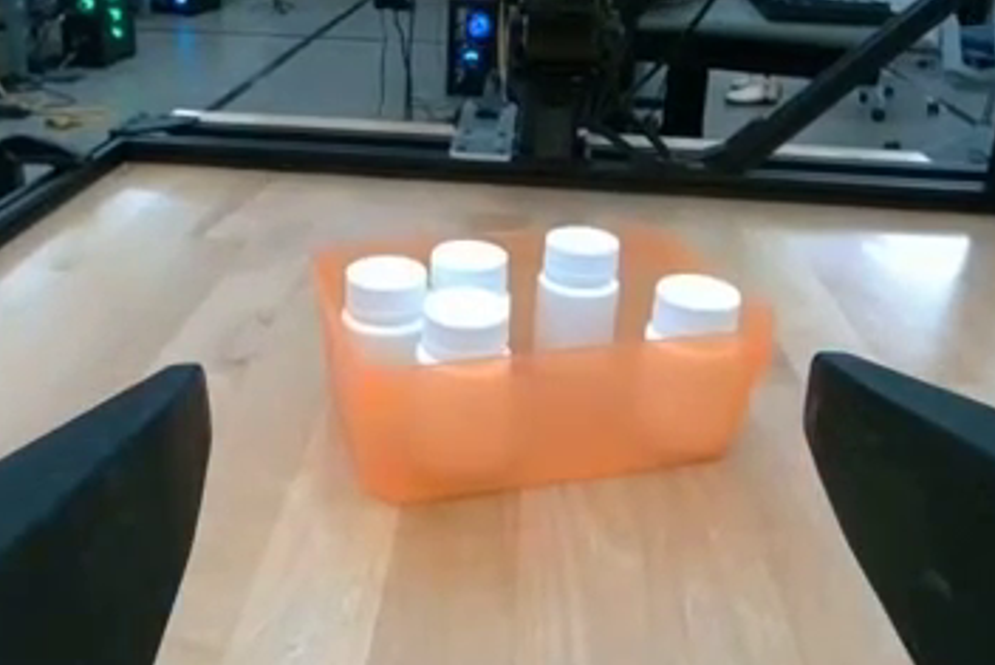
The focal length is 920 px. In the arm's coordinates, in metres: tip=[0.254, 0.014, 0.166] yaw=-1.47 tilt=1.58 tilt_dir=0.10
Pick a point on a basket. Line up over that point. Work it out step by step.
Basket: at (527, 428)
Going straight down, the gripper lands: below the picture
Error right in the picture ≈ 0.037 m
Error up in the picture ≈ 0.220 m
Picture right, in the arm's axes = (cos(yaw), sin(yaw)) = (cos(-1.47), sin(-1.47)) = (0.101, -0.995)
Picture up, in the arm's axes = (-sin(yaw), cos(yaw)) = (0.995, 0.101)
Move = error right × picture right + error up × picture up = 0.037 × (0.101, -0.995) + 0.220 × (0.995, 0.101) = (0.223, -0.015) m
New position = tip + move = (0.254, 0.014) + (0.223, -0.015) = (0.477, -0.001) m
Distance to move = √(0.223² + (-0.015)²) = 0.224 m
Lined up already (within 0.02 m)? 0.224 ≥ 0.02, so no
